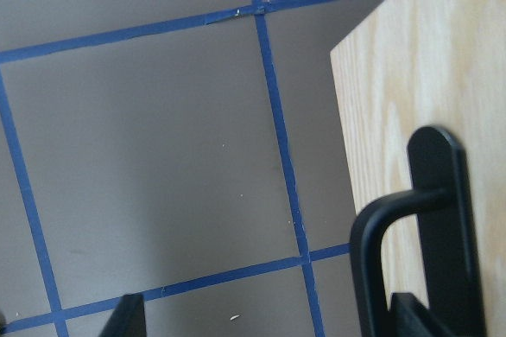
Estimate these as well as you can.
What lateral offset do the fingertips have to make up to be aligned with the handle @ column 368, row 294? A rough figure will do. Write numbers in words. -> Three centimetres to the right
On the wrist camera, does the arm need to shift up or down to be pointed dead at the handle @ column 368, row 294? -> Up
